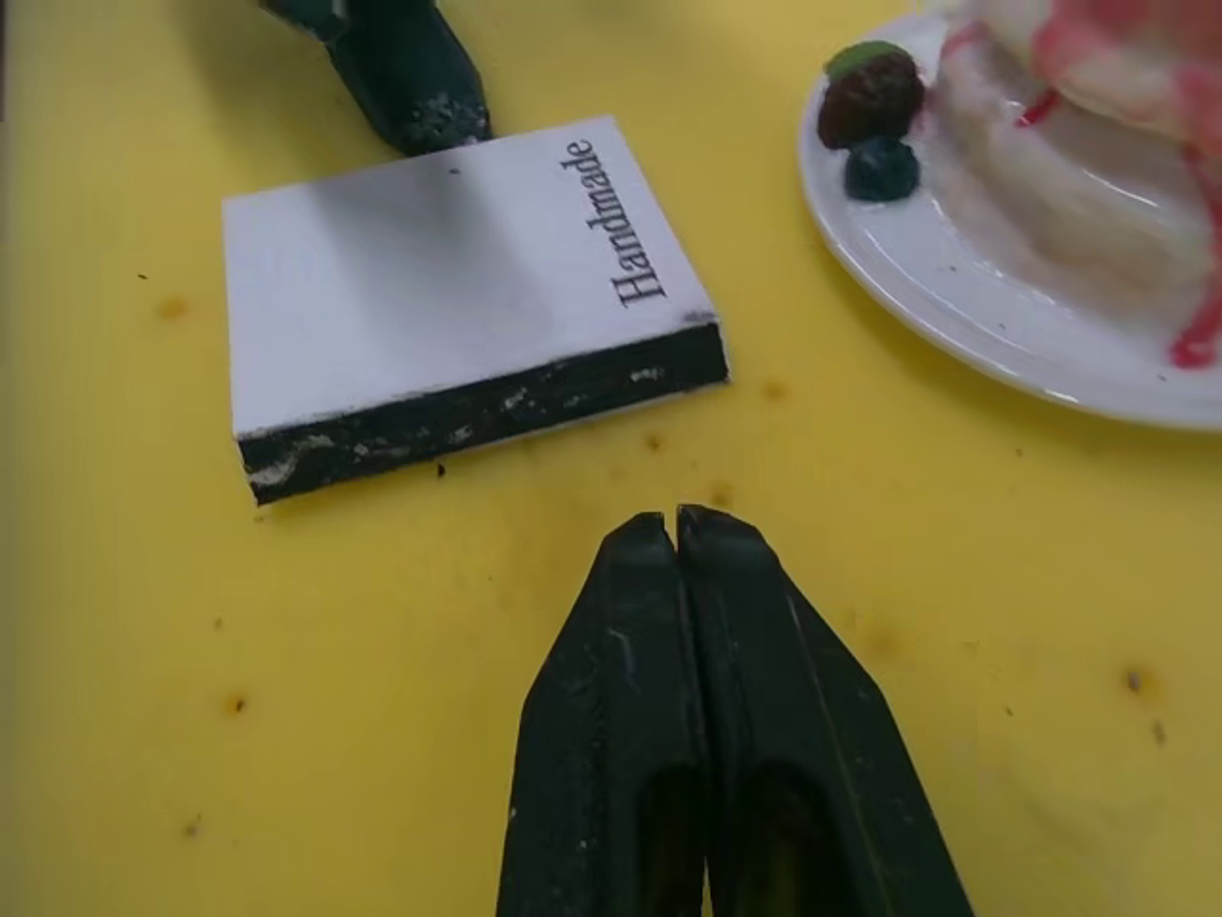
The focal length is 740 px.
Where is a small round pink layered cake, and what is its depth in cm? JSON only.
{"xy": [1089, 205], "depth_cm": 11.3}
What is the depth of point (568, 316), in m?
0.133
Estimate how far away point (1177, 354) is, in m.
0.117
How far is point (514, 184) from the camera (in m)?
0.152
